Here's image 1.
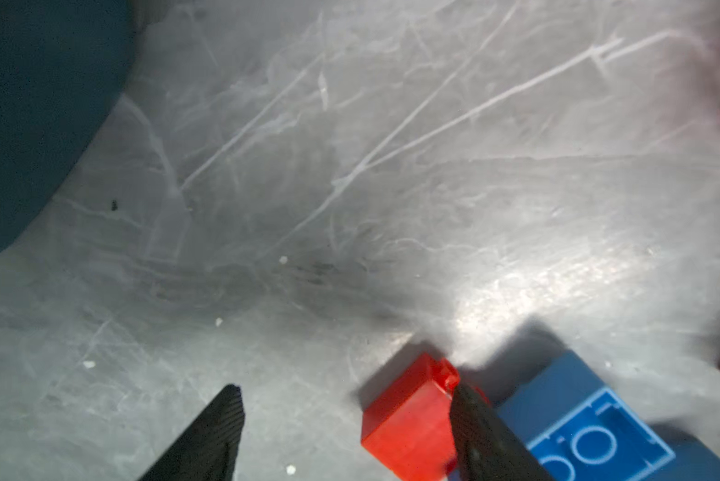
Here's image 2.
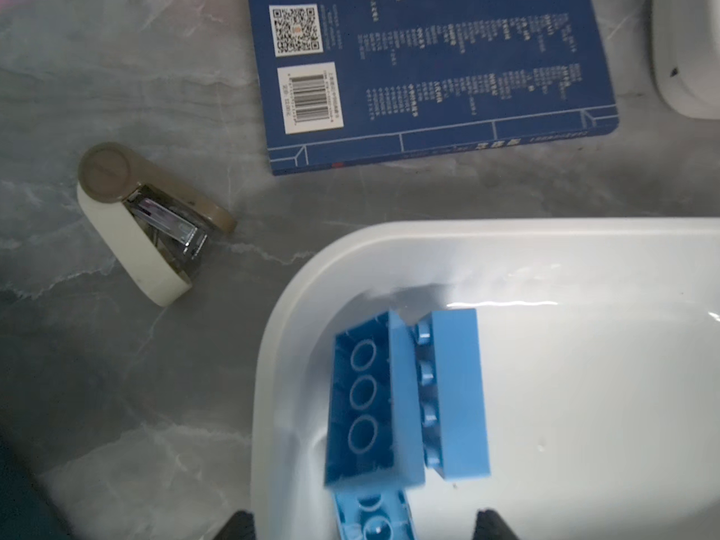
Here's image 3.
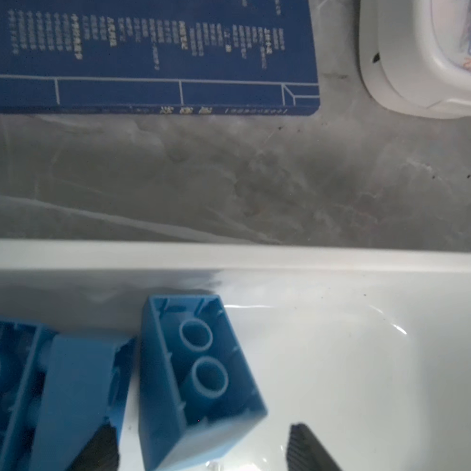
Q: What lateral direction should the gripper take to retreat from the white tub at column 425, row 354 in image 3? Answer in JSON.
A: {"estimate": "left"}
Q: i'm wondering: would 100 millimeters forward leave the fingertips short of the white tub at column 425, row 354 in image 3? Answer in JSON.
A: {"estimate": false}
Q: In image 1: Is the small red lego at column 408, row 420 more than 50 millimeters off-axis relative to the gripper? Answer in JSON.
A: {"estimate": false}
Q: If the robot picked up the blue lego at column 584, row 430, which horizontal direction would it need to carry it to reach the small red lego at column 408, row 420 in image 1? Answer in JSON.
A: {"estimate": "left"}
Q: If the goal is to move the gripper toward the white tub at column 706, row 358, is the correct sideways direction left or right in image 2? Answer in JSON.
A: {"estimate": "right"}
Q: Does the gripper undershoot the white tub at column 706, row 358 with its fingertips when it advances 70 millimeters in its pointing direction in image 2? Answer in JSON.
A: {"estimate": true}
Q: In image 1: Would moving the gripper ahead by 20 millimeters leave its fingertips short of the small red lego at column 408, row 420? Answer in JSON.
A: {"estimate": false}
